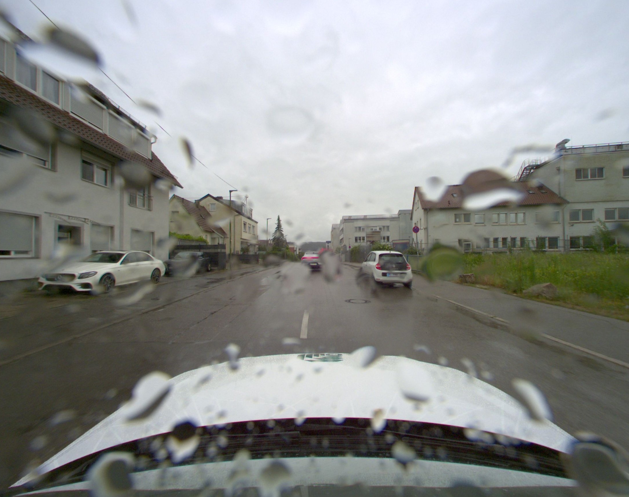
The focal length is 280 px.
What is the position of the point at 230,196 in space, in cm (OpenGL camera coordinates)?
(-651, 400, -2165)

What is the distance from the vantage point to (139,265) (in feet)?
37.2

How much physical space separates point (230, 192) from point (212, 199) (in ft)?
61.0

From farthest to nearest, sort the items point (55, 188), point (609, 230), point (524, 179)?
point (524, 179)
point (609, 230)
point (55, 188)

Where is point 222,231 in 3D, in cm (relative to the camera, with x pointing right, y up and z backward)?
(-1259, 237, -3830)

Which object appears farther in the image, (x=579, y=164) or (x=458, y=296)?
(x=579, y=164)

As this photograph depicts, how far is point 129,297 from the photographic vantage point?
909 cm

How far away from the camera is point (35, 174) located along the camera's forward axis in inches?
402

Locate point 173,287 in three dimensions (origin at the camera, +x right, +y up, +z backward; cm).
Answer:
(-576, -158, -1145)

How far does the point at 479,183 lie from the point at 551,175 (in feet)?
26.1

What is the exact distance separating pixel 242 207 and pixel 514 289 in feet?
118

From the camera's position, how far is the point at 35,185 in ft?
33.6

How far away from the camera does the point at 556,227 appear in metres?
33.4

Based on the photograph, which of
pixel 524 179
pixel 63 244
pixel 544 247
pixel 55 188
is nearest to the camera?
pixel 55 188

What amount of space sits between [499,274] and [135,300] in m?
14.4

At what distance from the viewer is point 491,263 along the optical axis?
1599 cm

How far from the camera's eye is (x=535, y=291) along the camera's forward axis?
8571 millimetres

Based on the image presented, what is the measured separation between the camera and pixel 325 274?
18.1m

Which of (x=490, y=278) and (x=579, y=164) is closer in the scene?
(x=490, y=278)

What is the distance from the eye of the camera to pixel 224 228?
1513 inches

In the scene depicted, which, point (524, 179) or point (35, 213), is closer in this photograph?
point (35, 213)

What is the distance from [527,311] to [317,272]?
14598 mm

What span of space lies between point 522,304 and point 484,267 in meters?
7.40
